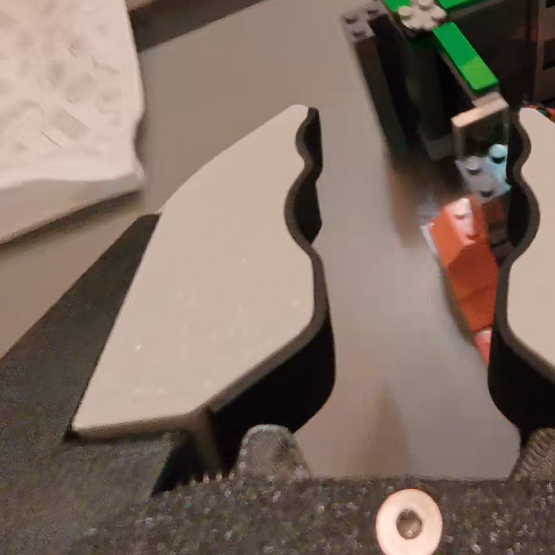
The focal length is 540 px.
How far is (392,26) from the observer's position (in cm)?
17.3

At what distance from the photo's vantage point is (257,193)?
0.099 m

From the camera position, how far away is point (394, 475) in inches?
7.25

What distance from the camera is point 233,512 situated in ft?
0.192

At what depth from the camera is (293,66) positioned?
10.99 inches

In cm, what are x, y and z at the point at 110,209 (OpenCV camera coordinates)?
(-7.1, -3.5, 27.5)

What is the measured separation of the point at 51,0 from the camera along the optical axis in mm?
322

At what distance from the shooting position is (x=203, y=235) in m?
0.093

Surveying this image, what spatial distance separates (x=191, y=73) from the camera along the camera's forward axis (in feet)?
0.986

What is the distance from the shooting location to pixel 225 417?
2.82 inches

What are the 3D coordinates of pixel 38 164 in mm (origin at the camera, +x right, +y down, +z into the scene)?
(-100, -54, 269)
